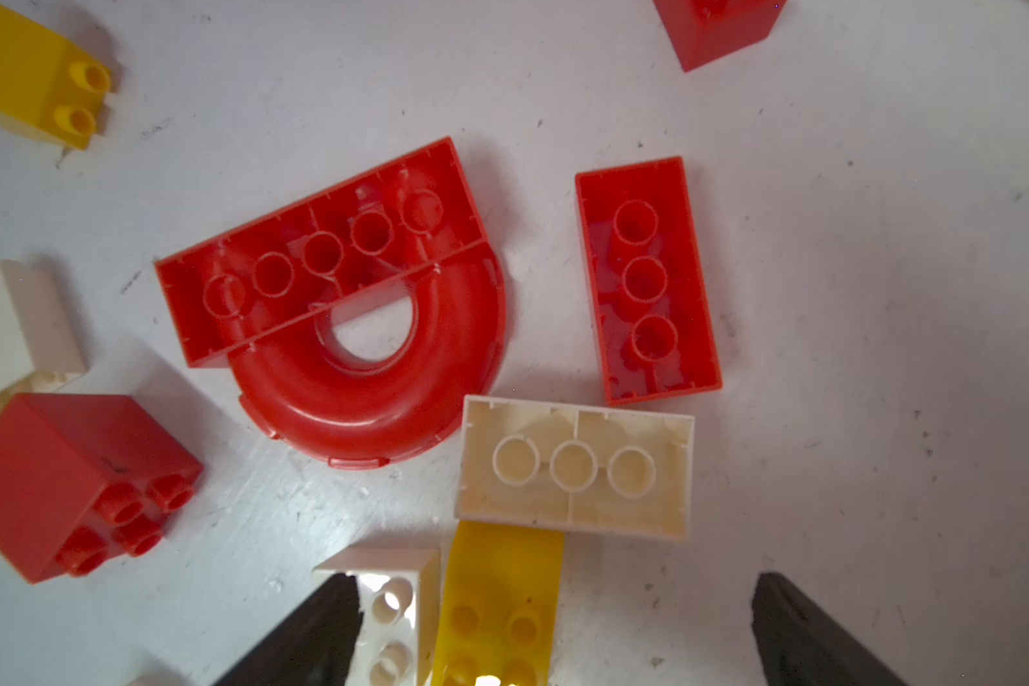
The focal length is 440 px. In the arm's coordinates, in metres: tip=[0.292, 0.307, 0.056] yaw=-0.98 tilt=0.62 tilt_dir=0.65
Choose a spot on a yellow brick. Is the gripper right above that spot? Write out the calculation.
Yellow brick: pixel (503, 576)
Spot straight below the gripper: (559, 557)
Offset right in the picture ≈ -0.016 m
Offset up in the picture ≈ -0.005 m
Picture right, in the arm's axes = (cos(yaw), sin(yaw)) = (cos(-0.98), sin(-0.98)) = (0.557, -0.830)
Picture up, in the arm's axes = (-sin(yaw), cos(yaw)) = (0.830, 0.557)
Move = offset right * picture right + offset up * picture up = -0.016 * (0.557, -0.830) + (-0.005) * (0.830, 0.557) = (-0.013, 0.010) m
Goal = tip + move = (0.292, 0.307) + (-0.013, 0.010) = (0.279, 0.317) m
Distance to move = sqrt((-0.013)^2 + 0.010^2) = 0.016 m
Lined up (within 0.02 m)? 0.016 < 0.02, so yes
